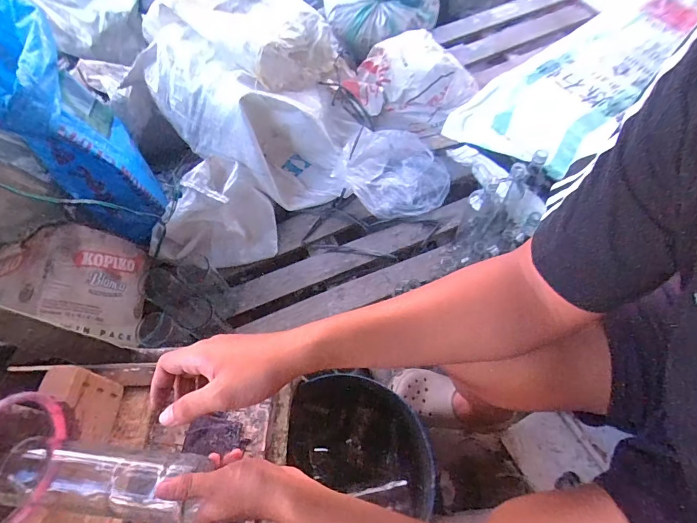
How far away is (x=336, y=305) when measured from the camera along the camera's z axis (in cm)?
99.0

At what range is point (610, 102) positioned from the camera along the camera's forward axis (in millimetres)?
805

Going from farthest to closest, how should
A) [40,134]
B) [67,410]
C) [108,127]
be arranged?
1. [108,127]
2. [40,134]
3. [67,410]

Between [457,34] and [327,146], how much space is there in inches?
28.32

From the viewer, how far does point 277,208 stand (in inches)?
43.49

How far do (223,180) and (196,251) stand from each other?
0.206m

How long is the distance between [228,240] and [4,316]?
21.81 inches

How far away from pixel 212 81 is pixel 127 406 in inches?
32.33

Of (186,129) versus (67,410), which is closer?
(67,410)

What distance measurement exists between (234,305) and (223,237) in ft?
0.595

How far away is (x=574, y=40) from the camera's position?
928 mm

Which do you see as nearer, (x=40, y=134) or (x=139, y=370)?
(x=139, y=370)

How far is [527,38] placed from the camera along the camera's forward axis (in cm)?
136.3

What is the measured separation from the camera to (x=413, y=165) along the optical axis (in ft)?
3.790

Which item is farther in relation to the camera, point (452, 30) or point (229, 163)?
point (452, 30)

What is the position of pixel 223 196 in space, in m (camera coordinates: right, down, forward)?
(-0.316, -0.165, 0.969)

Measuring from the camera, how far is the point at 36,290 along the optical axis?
76.8 cm

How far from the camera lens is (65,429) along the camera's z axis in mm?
469

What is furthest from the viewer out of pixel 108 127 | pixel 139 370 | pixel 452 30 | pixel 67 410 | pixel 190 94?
pixel 452 30

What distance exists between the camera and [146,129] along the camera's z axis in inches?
48.47

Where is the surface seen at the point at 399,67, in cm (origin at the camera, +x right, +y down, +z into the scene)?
(14.9, -56.7, 112.3)

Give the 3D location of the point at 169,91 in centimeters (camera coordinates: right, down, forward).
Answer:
(-53.5, -50.8, 115.0)

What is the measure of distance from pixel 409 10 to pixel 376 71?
31.1cm
